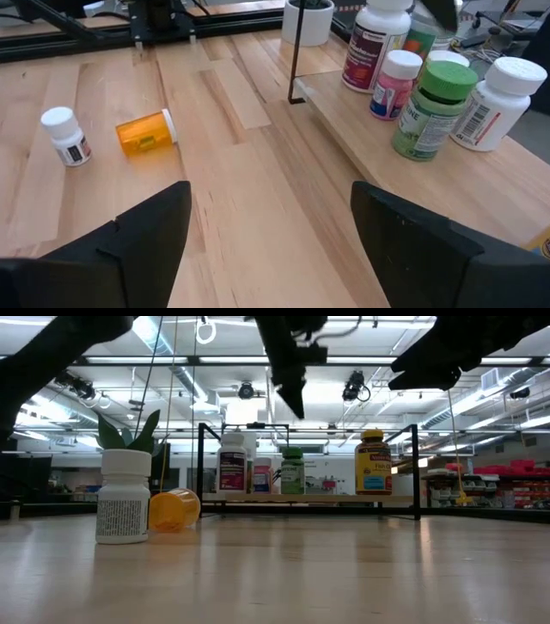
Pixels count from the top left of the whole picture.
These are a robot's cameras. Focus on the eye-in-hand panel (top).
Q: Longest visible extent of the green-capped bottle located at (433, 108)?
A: 0.103 m
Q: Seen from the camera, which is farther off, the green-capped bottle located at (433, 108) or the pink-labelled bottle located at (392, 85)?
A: the pink-labelled bottle
